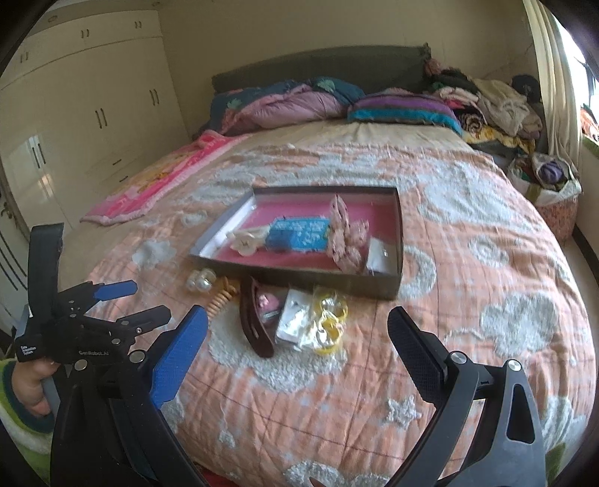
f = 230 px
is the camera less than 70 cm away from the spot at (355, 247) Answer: yes
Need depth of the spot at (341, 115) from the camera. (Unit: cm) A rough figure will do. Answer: 121 cm
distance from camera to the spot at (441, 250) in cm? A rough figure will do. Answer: 29 cm
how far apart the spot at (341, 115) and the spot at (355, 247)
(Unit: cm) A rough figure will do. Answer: 123 cm
